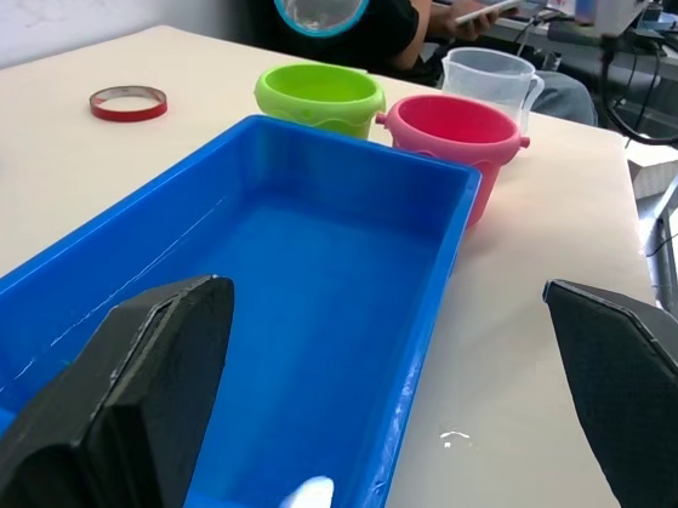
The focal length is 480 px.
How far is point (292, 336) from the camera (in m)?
0.292
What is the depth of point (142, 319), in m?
0.069
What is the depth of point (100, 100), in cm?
58.6
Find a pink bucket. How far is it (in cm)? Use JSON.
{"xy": [438, 125], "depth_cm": 46.7}
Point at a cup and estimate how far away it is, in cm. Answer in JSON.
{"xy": [493, 76], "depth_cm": 44.5}
